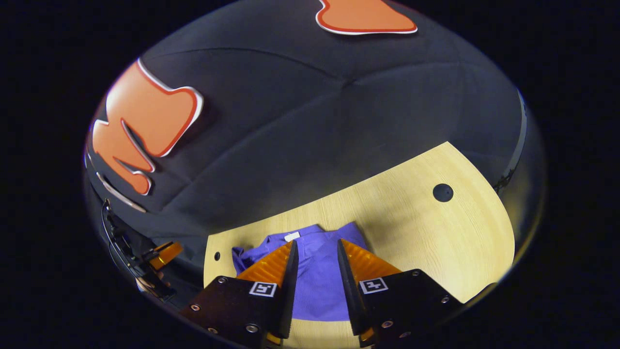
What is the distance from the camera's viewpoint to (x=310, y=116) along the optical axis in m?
0.189

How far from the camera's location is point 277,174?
28.7 cm

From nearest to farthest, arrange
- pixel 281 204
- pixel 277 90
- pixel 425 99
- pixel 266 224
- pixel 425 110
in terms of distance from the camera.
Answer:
pixel 277 90
pixel 425 99
pixel 425 110
pixel 281 204
pixel 266 224

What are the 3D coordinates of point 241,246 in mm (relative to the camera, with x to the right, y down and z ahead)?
(-255, 283, 477)

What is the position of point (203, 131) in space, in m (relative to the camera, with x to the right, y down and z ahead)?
(-0.143, -0.072, 0.160)

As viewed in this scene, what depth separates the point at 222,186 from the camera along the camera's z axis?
279 millimetres

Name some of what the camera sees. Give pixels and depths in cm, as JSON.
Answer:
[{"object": "garment", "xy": [317, 286], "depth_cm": 27.4}]

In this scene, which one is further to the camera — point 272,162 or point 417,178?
point 417,178

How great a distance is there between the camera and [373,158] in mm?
311

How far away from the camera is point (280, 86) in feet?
0.466

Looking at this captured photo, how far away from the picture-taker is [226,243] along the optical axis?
0.527 metres

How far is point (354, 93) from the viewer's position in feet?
0.548

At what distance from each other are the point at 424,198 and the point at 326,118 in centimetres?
30.2

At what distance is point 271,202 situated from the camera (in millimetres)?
397

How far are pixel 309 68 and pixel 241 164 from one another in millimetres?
194

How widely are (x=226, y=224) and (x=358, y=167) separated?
1.628ft

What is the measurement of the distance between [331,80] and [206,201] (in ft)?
1.252

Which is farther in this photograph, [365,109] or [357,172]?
[357,172]
